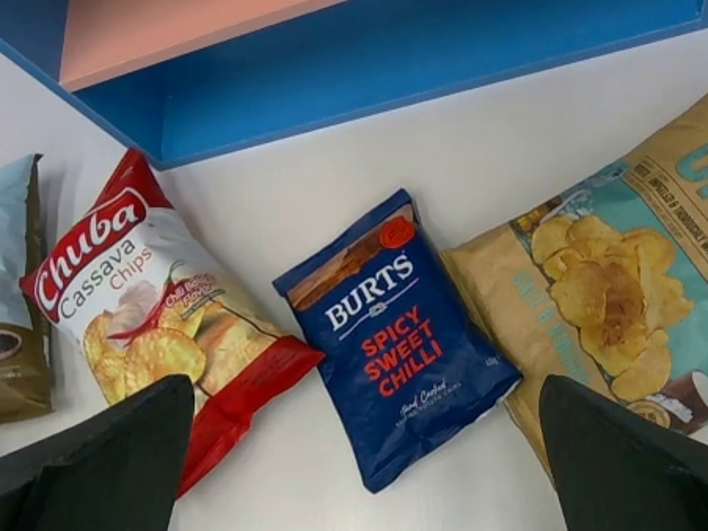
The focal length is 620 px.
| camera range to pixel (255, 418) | 0.498 meters |
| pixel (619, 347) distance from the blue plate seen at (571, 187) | no blue plate in view |
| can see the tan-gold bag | yep |
